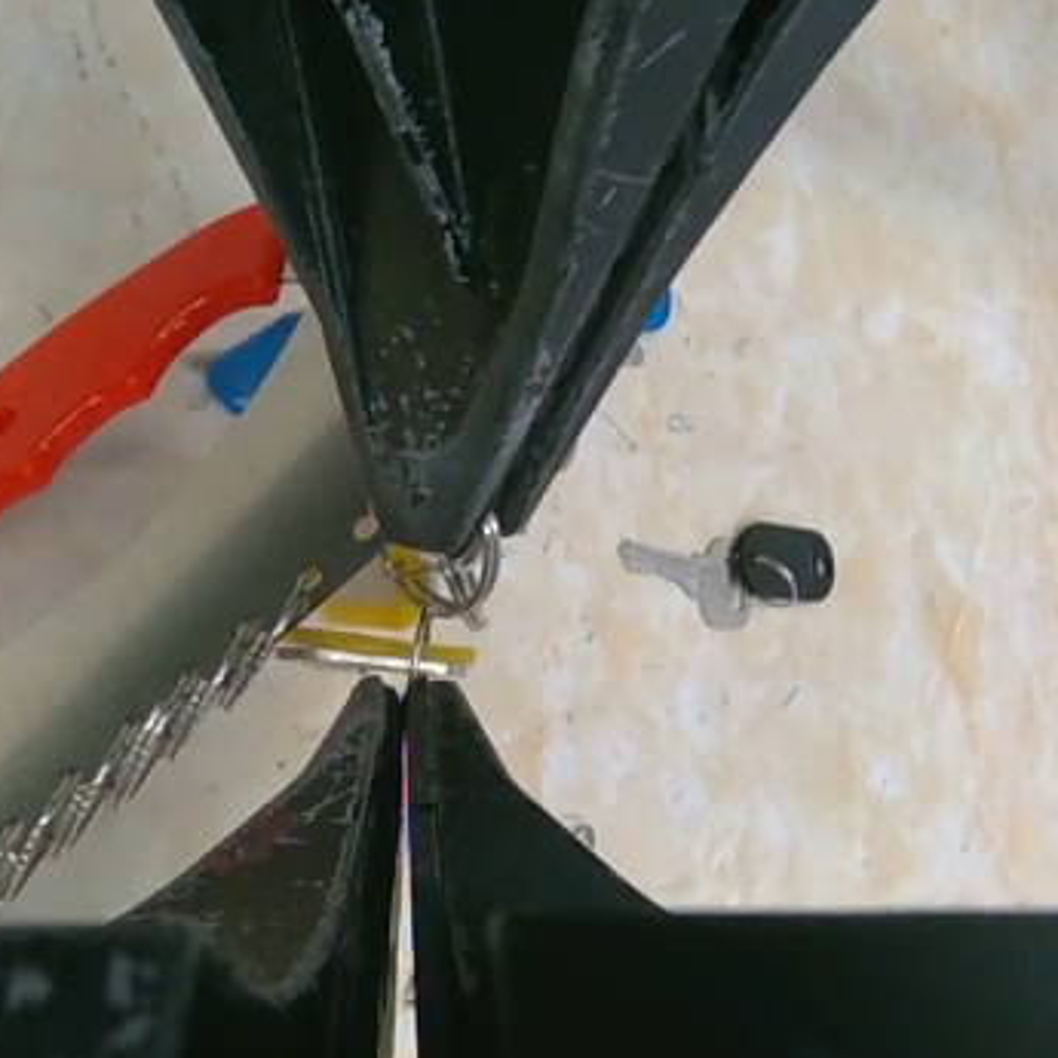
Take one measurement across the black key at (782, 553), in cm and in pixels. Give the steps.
Actual size ≈ 2.4 cm
Edges: (782, 525), (782, 602)
Size in the image = 602 - 525 = 77 px
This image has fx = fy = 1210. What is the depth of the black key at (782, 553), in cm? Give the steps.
Depth = focal length × actual size / size in the image = 1210 × 2.4 / 77 = 37.7 cm
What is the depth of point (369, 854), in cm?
9.3
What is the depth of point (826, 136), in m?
0.387
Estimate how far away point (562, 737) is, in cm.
30.6
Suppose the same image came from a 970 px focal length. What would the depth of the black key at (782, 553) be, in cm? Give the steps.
Depth = focal length × actual size / size in the image = 970 × 2.4 / 77 = 30.2 cm
